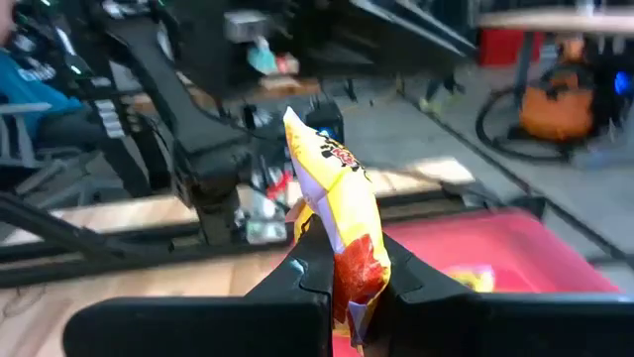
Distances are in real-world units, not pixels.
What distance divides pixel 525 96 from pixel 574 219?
45.54 inches

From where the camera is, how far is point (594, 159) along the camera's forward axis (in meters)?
2.157

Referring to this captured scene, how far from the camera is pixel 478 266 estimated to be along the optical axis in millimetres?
361

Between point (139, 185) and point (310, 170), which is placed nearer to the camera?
point (310, 170)

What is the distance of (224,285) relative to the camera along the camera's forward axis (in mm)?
374

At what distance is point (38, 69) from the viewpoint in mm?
1768

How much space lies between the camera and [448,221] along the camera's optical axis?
342 mm

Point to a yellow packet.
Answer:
[337, 218]

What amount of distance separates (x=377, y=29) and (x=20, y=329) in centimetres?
45.8

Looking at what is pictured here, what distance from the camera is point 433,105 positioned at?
3.371m

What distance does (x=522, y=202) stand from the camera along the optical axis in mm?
390

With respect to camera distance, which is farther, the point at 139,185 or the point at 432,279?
the point at 139,185

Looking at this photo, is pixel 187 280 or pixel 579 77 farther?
pixel 579 77

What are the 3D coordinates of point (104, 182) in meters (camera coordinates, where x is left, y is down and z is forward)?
(1.593, 0.044, 2.418)

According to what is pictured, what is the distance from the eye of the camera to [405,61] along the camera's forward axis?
0.516 ft

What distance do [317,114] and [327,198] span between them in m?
1.927

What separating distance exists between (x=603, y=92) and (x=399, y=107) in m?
1.649

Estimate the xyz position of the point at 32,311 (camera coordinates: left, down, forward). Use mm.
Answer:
(322, 153, 363)
